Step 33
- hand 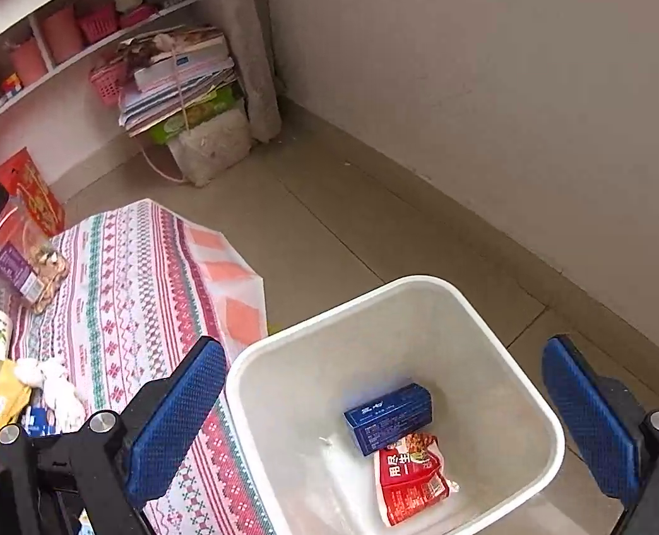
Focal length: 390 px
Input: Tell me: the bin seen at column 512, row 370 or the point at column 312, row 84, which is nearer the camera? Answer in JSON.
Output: {"estimate": "bin seen at column 512, row 370"}
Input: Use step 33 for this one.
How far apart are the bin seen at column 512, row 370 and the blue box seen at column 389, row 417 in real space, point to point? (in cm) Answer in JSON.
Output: {"estimate_cm": 23.0}
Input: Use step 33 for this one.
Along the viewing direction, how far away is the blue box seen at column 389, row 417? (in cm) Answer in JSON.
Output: {"estimate_cm": 46.4}
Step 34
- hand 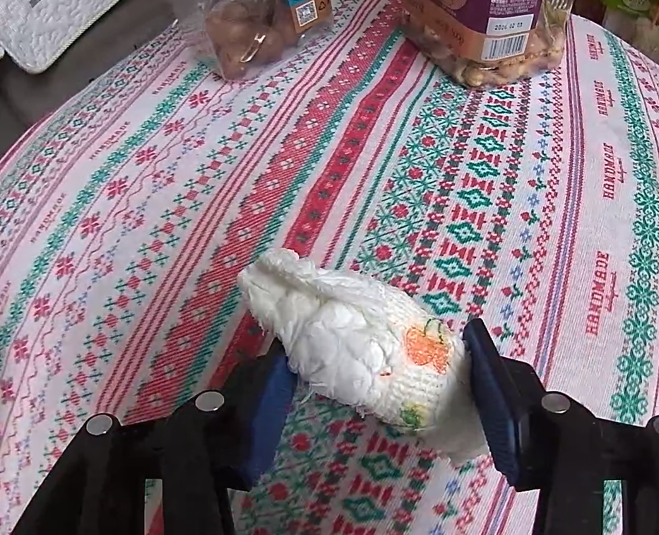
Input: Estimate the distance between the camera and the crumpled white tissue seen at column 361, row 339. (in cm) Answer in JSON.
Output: {"estimate_cm": 10.1}
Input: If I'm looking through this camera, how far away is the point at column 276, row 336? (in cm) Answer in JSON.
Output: {"estimate_cm": 11.1}
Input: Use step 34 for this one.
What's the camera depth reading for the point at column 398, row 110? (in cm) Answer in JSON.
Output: {"estimate_cm": 20.2}
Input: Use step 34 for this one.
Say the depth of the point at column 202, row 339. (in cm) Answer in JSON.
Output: {"estimate_cm": 16.2}
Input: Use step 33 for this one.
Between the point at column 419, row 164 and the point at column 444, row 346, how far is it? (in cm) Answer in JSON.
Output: {"estimate_cm": 41.4}
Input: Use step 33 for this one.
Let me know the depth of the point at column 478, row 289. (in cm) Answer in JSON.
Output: {"estimate_cm": 62.4}
